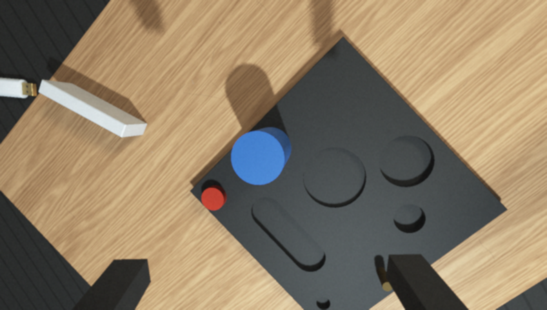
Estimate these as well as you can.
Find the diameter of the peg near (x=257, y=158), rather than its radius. 1.5 inches.
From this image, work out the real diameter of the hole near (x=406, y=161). 1.7 inches.
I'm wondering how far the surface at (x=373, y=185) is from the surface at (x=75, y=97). 10.6 inches.
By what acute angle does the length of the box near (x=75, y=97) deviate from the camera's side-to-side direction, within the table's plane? 27°.
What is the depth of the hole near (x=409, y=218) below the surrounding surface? 0.3 inches.
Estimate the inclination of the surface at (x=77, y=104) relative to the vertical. 90°.
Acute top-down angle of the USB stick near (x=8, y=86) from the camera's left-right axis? 5°.
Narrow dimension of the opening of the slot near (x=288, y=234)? 1.2 inches.
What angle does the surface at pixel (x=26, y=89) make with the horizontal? 0°.
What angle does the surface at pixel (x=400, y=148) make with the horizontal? 0°.
